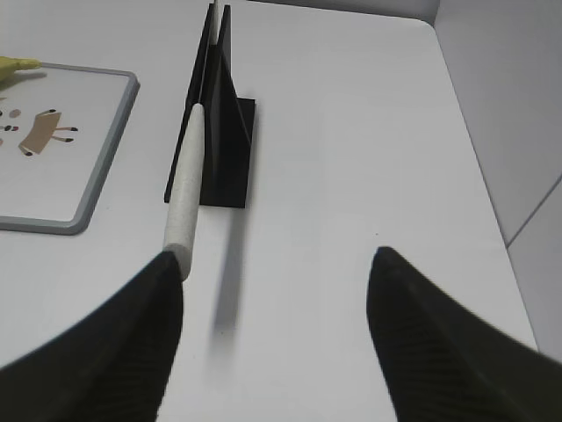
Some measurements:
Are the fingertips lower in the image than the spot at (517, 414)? no
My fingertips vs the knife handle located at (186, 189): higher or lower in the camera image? lower
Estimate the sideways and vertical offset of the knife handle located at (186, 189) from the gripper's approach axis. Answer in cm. left: 5.5 and down: 3.7
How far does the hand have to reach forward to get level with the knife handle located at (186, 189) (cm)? 15.1
